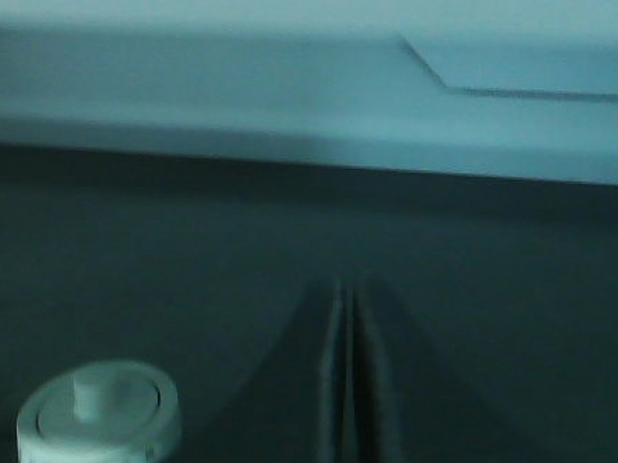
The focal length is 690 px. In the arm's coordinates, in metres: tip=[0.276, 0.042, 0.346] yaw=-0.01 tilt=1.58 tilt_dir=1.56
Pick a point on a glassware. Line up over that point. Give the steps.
Glassware: at (98, 426)
Where the gripper would land: below the image
Offset right in the image ~ -0.121 m
Offset up in the image ~ 0.176 m
Image right, in the arm's axes = (cos(yaw), sin(yaw)) = (cos(-0.01), sin(-0.01)) = (1.000, -0.010)
Image up, in the arm's axes = (-sin(yaw), cos(yaw)) = (0.010, 1.000)
Move = offset right * image right + offset up * image up = -0.121 * (1.000, -0.010) + 0.176 * (0.010, 1.000) = (-0.119, 0.177) m
Goal = tip + move = (0.276, 0.042) + (-0.119, 0.177) = (0.157, 0.219) m
Length of the move = sqrt((-0.119)**2 + 0.177**2) = 0.213 m
Already lined up (within 0.02 m)? 0.213 >= 0.02, so no
